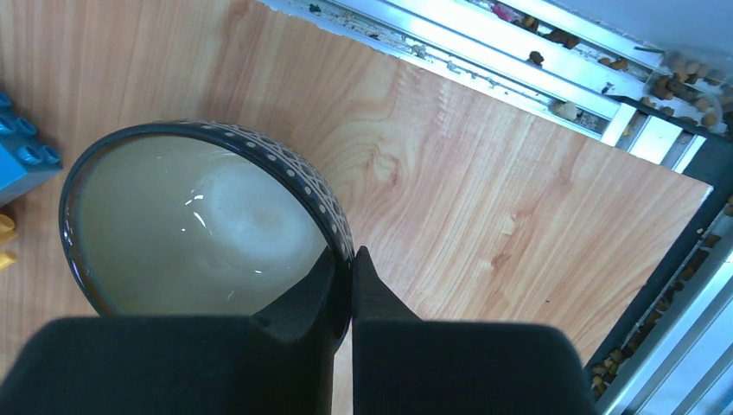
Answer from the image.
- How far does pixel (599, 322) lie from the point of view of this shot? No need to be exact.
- The camera is 22 cm from pixel (599, 322).
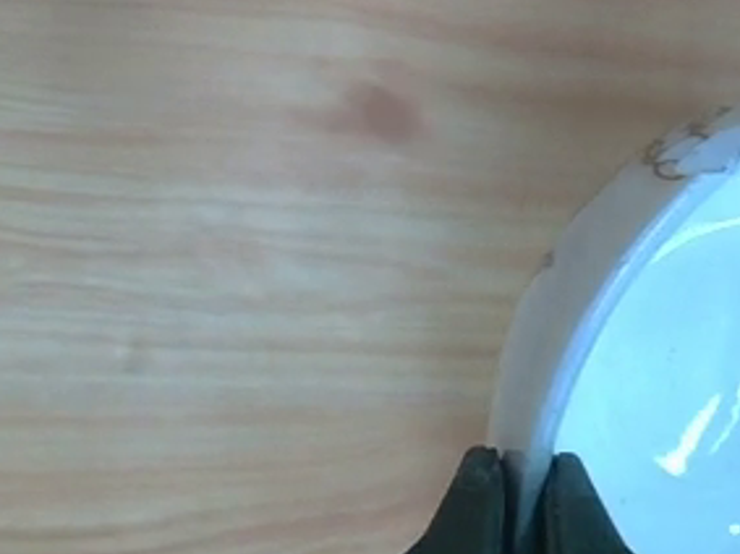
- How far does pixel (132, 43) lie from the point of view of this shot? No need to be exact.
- The camera is 25 cm from pixel (132, 43).
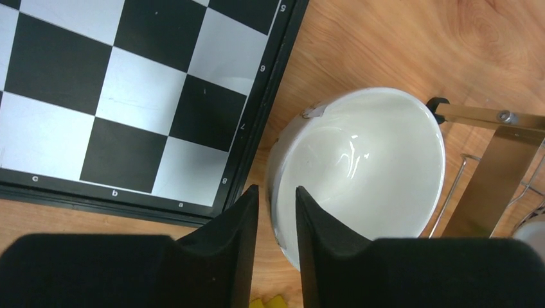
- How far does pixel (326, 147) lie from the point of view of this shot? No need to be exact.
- The camera is 19 cm from pixel (326, 147).
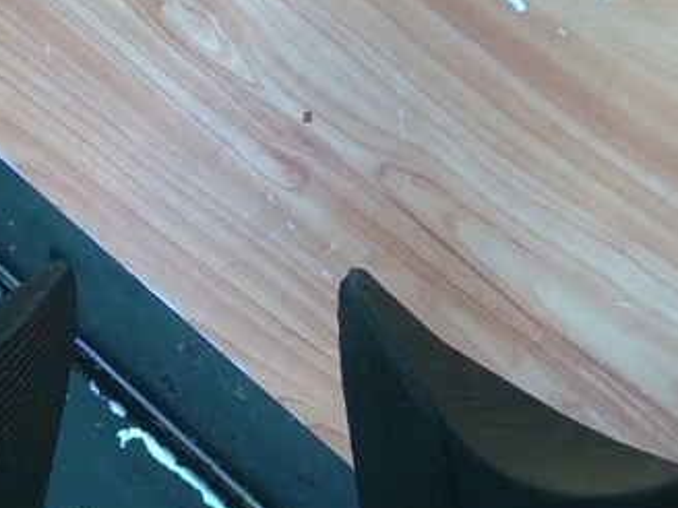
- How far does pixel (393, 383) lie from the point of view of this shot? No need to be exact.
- The camera is 10 cm from pixel (393, 383).
